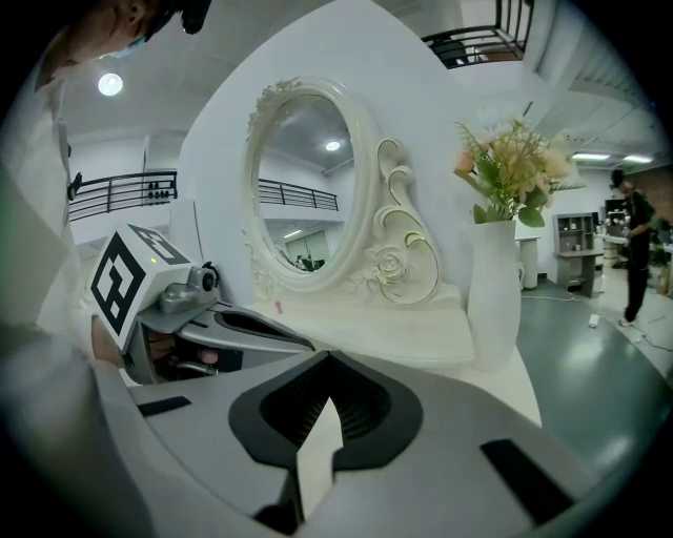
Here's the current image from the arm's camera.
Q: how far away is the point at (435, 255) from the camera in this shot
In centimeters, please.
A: 23.9
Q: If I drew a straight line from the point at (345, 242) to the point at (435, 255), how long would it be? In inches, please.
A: 6.9
